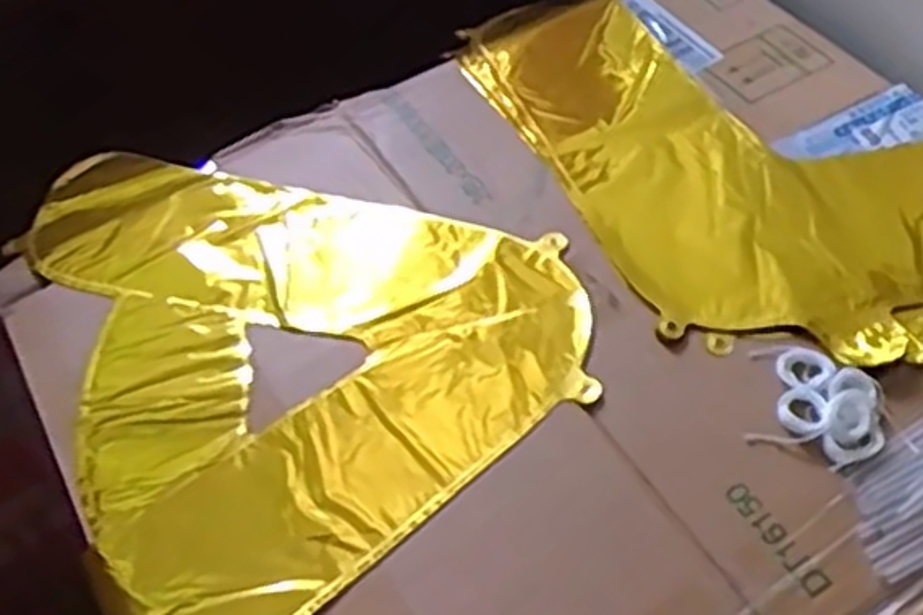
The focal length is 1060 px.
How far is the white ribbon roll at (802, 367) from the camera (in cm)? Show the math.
Opposite edges: (775, 367), (836, 367)
Actual size: about 3.3 cm
Size in the image = 836 - 775 = 61 px
Distance = focal length * actual size / size in the image = 1060 * 3.3 / 61 = 57.3 cm
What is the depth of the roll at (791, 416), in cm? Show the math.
Opposite edges: (746, 433), (823, 433)
Actual size: about 4.0 cm
Size in the image = 823 - 746 = 77 px
Distance = focal length * actual size / size in the image = 1060 * 4.0 / 77 = 55.1 cm
